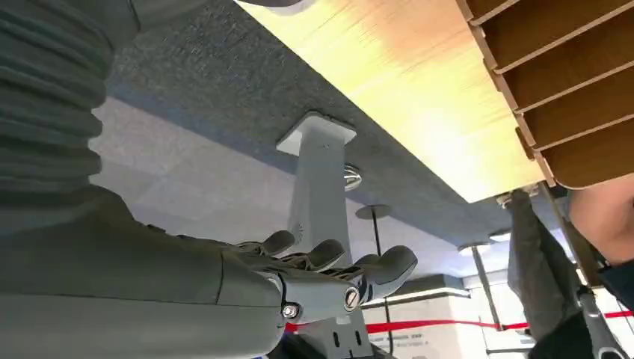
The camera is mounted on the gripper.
What distance is point 415,51 from the camera at? (in cm)
Answer:
It's about 26.3 centimeters away.
what depth is point 229,81 at
(in cm)
Answer:
That's 125.0 centimeters.
How far would I have to move to get from point 202,34 to point 309,147 in a straight line? (in cm)
Answer:
Straight line: 60.7 centimeters.
Based on this photo, what's the distance between point 229,81 and point 332,59? (in cm)
Answer:
Just about 108.9 centimeters.
Guess how far point 309,147 is from the lens. (in cm)
Answer:
Depth: 143.3 centimeters.
